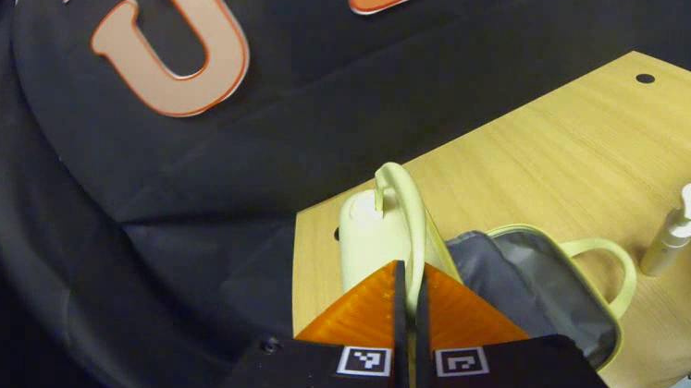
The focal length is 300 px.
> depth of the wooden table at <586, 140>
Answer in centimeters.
34.7 centimeters.
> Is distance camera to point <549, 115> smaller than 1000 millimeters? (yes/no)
Yes.
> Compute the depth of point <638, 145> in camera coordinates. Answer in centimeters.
27.6 centimeters.
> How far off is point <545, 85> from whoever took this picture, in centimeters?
46.0 centimeters.
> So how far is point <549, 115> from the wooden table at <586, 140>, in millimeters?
114 millimeters.
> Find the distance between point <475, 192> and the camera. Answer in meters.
0.412 meters.
